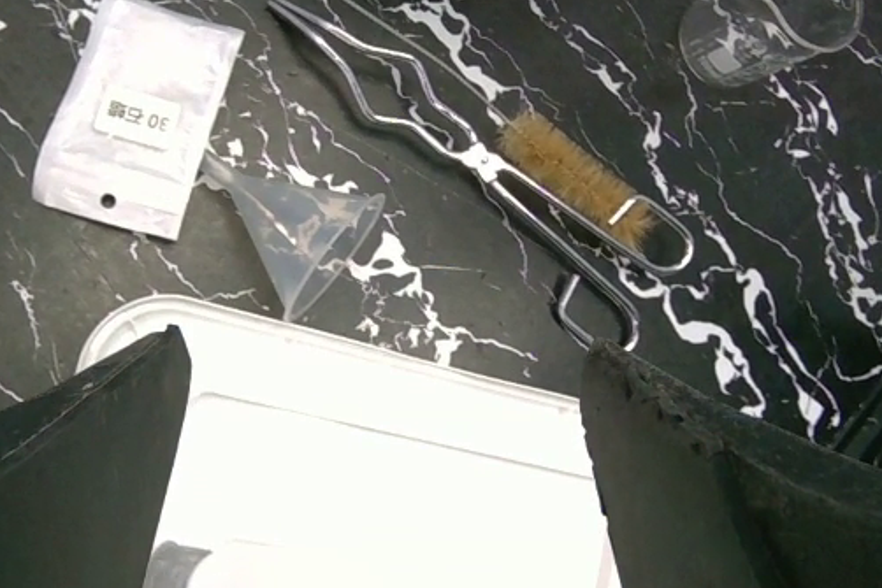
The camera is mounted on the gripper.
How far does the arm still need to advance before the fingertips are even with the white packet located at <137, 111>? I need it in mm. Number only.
156

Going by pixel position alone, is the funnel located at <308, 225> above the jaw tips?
yes

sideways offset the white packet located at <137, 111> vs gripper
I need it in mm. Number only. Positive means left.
98

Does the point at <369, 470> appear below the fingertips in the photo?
yes

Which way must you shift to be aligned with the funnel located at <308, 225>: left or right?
left

